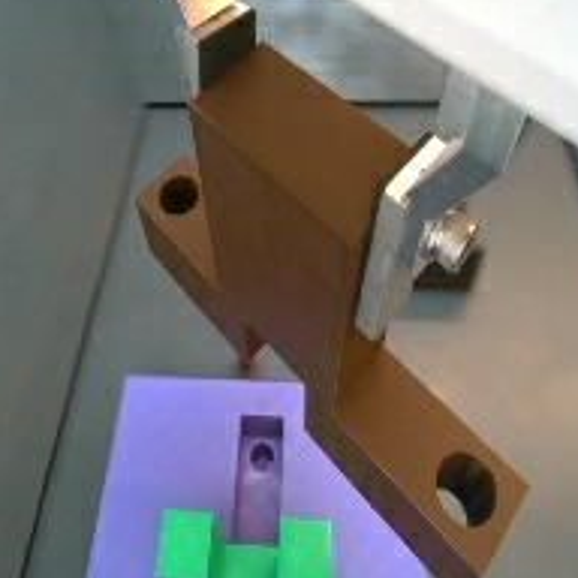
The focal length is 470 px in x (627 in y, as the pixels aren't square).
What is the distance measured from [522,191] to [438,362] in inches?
8.53

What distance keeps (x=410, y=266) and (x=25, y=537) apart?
377mm

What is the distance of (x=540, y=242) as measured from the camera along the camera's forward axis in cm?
52.2

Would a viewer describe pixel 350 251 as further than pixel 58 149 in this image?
No

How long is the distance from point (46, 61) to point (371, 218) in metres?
0.528

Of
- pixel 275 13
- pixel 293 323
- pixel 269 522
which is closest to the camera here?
pixel 293 323

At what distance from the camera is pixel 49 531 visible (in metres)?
0.375

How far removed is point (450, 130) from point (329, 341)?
0.217 ft

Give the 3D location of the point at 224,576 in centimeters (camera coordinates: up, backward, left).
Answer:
(-14.1, -30.0, 4.2)

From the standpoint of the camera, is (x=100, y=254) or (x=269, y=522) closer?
(x=269, y=522)

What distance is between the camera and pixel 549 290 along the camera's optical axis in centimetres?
49.0

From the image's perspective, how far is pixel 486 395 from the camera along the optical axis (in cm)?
43.3

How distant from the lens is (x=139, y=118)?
2.048 feet

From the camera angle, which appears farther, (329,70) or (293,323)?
(329,70)

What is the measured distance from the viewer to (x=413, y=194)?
4.43 inches

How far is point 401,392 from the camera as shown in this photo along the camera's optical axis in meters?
0.190

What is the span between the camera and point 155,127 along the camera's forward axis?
62.7 cm

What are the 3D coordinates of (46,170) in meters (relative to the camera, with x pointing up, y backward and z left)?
(0.094, -0.486, 0.255)

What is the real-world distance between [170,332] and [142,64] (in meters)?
0.321

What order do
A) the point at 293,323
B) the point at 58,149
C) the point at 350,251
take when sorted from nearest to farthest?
the point at 350,251, the point at 293,323, the point at 58,149

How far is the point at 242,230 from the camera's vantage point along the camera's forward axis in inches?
6.46

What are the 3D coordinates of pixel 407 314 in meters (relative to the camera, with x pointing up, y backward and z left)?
(-0.020, -0.478, -0.118)

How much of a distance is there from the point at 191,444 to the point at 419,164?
0.935 feet
